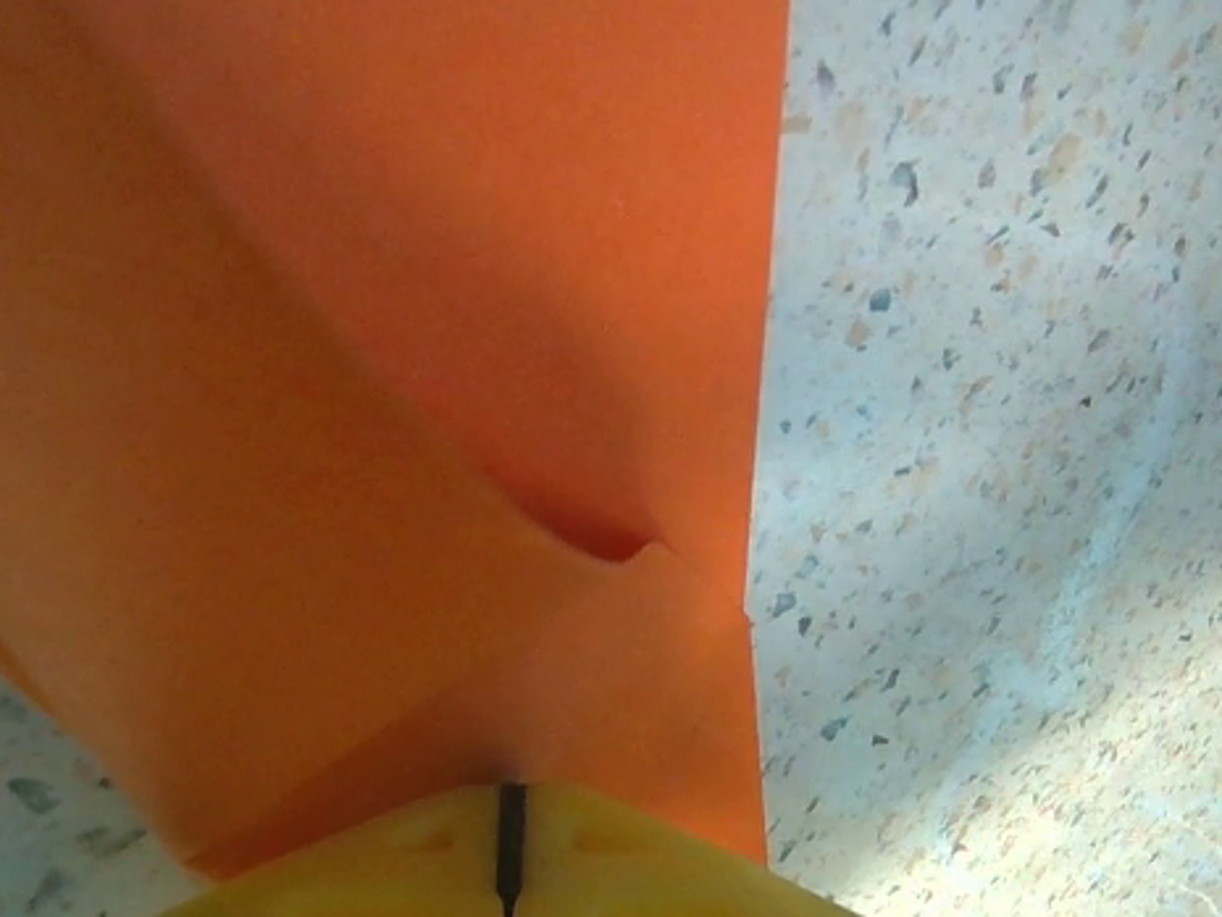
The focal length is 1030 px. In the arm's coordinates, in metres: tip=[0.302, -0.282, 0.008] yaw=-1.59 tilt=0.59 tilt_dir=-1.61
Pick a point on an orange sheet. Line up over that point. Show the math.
Orange sheet: pixel (237, 282)
Going straight down, the gripper lands at: (502, 823)
Offset right in the image ≈ -0.018 m
Offset up in the image ≈ 0.055 m
Image right, in the arm's axes = (cos(yaw), sin(yaw)) = (cos(-1.59), sin(-1.59)) = (-0.019, -1.000)
Image up, in the arm's axes = (-sin(yaw), cos(yaw)) = (1.000, -0.019)
Move = offset right × image right + offset up × image up = -0.018 × (-0.019, -1.000) + 0.055 × (1.000, -0.019) = (0.055, 0.017) m
New position = tip + move = (0.302, -0.282) + (0.055, 0.017) = (0.357, -0.265) m
Distance to move = √(0.055² + 0.017²) = 0.058 m
Lined up before the move (within 0.02 m)? 0.058 ≥ 0.02, so no
